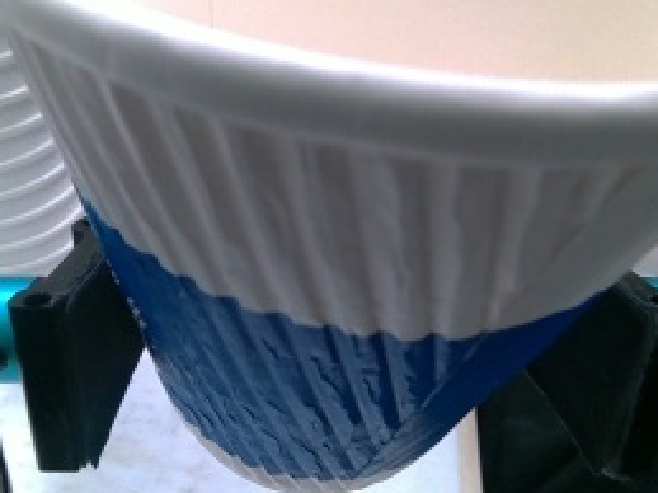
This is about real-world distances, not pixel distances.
distance from the point at (151, 41) to the point at (1, 87) is roughly 20 cm
Comparing how far the point at (29, 237) and the point at (196, 471) are from the camera, the farther is the point at (196, 471).
The depth at the point at (39, 133) is 22 cm.
Of the point at (44, 247) and the point at (255, 400), nearest the camera position is the point at (255, 400).
A string stretched from the point at (255, 400) to the point at (29, 237) would measure 21 cm.
The point at (39, 133) and the point at (196, 471) sit about 19 cm from each other.
